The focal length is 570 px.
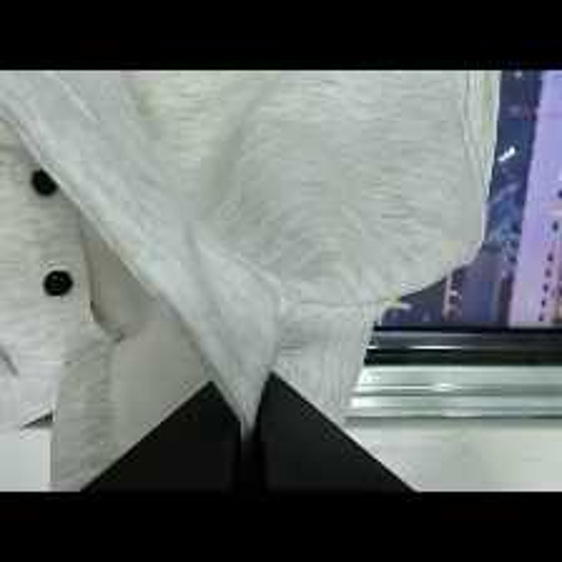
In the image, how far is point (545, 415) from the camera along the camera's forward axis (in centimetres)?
41.7

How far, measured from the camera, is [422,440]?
0.42 meters

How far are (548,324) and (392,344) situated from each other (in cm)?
10.5

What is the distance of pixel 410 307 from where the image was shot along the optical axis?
15.51 inches

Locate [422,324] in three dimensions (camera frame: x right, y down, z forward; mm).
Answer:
(124, 9, 398)

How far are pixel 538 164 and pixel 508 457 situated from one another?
212 millimetres

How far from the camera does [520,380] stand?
410 mm

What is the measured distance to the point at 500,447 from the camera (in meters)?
0.42

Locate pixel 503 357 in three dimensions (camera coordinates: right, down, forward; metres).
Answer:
(0.182, 0.032, 0.405)

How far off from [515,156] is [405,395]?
0.572ft

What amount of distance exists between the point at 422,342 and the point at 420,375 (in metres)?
0.03

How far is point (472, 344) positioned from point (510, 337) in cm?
2.6

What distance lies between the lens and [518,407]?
1.364 ft

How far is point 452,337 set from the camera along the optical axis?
401 mm

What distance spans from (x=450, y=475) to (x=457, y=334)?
11.1cm

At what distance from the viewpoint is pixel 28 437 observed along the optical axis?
17.12 inches

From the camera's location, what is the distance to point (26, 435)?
433 millimetres

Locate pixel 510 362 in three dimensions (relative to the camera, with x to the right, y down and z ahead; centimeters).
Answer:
(18.8, 3.6, 40.6)
